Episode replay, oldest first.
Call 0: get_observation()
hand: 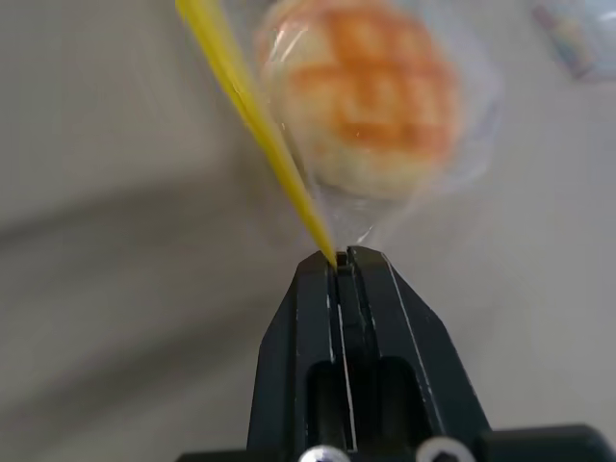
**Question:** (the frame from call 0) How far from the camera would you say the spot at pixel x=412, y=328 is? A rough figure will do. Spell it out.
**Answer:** Seven centimetres

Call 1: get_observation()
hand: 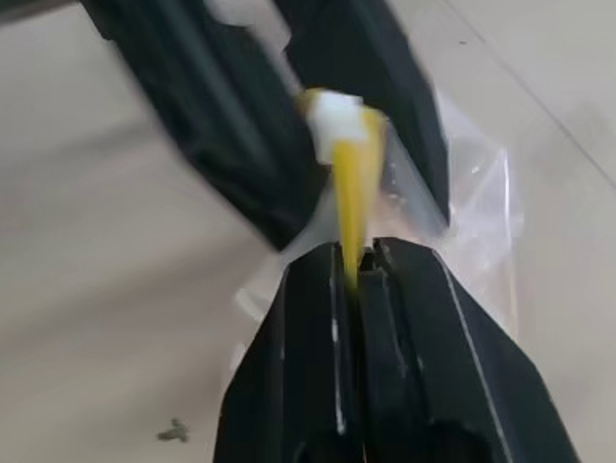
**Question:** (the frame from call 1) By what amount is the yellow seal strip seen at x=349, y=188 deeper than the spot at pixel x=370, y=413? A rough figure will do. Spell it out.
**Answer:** Four centimetres

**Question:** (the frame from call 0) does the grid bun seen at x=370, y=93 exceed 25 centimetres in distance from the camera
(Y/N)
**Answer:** N

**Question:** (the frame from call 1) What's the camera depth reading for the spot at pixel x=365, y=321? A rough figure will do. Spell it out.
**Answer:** Seven centimetres

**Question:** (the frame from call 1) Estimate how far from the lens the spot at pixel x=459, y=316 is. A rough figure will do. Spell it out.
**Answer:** Seven centimetres

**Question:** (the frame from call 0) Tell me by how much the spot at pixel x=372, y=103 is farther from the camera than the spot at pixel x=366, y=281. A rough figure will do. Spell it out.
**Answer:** Five centimetres

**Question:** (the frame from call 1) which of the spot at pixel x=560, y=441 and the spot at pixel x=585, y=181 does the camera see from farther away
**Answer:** The spot at pixel x=585, y=181

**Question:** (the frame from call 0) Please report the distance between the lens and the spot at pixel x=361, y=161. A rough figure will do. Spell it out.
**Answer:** Thirteen centimetres

